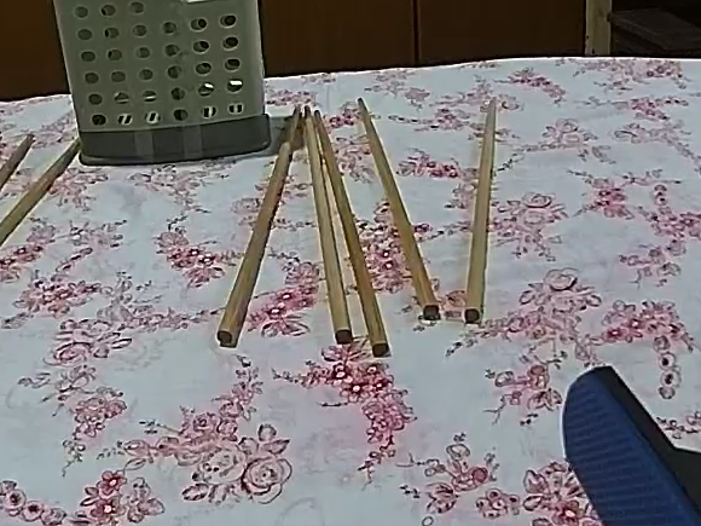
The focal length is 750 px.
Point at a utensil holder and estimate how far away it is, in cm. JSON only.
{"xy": [152, 11], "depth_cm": 44.7}
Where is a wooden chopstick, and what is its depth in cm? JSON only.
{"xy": [388, 180], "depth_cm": 43.4}
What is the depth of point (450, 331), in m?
0.31
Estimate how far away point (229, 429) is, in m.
0.27
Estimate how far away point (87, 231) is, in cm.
41.4
